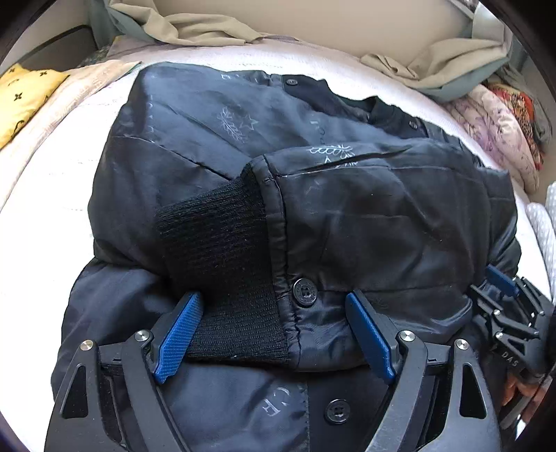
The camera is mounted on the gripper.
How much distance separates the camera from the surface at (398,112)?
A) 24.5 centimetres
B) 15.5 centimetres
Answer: A
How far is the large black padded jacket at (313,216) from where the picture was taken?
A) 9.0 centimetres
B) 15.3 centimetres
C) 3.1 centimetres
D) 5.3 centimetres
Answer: A
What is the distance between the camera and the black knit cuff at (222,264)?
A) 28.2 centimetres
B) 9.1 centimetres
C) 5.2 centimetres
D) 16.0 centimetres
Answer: B
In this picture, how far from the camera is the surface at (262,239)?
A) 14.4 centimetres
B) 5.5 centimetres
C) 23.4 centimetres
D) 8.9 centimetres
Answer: D
